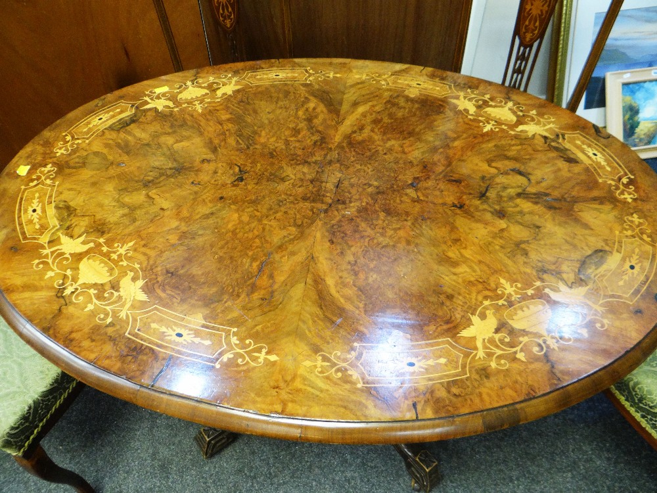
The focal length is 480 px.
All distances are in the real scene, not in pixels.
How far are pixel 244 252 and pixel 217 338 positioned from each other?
216mm

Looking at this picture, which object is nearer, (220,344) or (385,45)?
(220,344)

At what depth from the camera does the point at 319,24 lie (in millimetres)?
2303

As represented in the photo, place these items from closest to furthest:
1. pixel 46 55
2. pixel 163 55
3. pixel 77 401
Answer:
1. pixel 77 401
2. pixel 46 55
3. pixel 163 55

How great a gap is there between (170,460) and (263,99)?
1.11 m

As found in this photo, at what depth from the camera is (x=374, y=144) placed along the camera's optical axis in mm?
1277

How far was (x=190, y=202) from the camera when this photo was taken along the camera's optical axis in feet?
3.63

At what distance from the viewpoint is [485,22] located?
2375 millimetres

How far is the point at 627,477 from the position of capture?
4.54 feet

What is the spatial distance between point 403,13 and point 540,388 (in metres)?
1.97

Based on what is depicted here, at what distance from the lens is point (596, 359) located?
31.3 inches

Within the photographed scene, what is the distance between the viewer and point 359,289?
0.92 meters

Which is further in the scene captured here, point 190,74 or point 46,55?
point 46,55

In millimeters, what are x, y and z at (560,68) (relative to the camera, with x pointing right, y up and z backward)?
(1119, 862, -2318)

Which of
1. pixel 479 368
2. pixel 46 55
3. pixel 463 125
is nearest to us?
pixel 479 368

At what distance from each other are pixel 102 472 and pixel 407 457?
0.89 meters

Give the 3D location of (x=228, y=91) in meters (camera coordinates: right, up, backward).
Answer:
(-0.30, 0.47, -1.46)

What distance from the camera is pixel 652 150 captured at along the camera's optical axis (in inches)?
95.1

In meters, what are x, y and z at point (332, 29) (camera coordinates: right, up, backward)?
(0.02, 1.05, -2.31)

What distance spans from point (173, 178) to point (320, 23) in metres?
1.48

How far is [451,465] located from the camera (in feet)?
4.67

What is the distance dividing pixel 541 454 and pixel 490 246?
0.83 metres

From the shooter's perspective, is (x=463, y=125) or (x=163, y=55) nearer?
(x=463, y=125)
